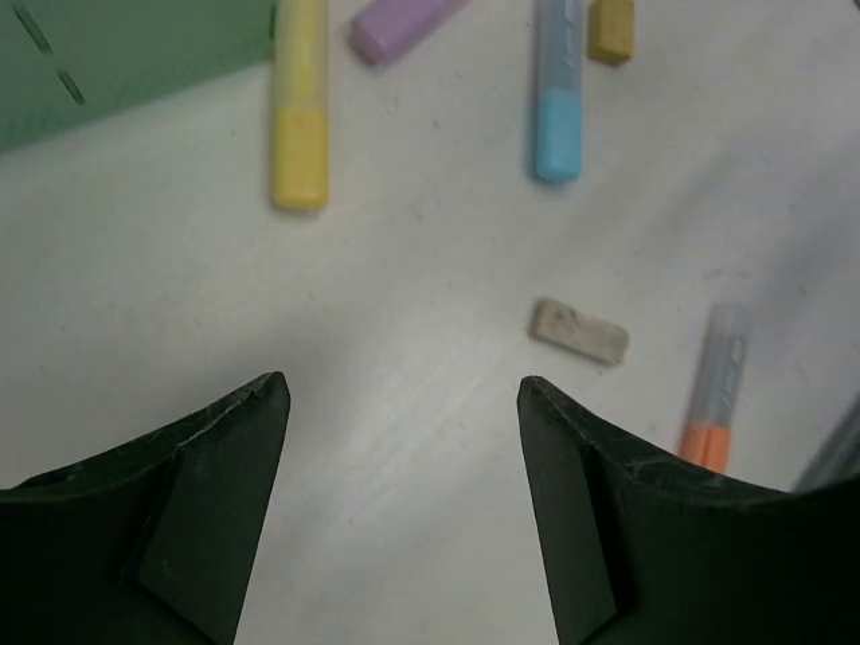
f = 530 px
What is the distance between the camera and the purple highlighter at [390, 26]?
A. 35.2 in
B. 9.6 in
C. 5.0 in
D. 18.3 in
B
Q: lateral offset of the yellow highlighter at [300, 182] from the end effector's fingertips.
A. left 1.8 in
B. right 1.8 in
A
sideways move needed to align with the purple highlighter at [390, 26]?
Left 0.4 in
Give the depth of the yellow highlighter at [300, 182] relative to the camera.
A. 4.1 in
B. 41.5 in
C. 19.2 in
D. 8.9 in
D
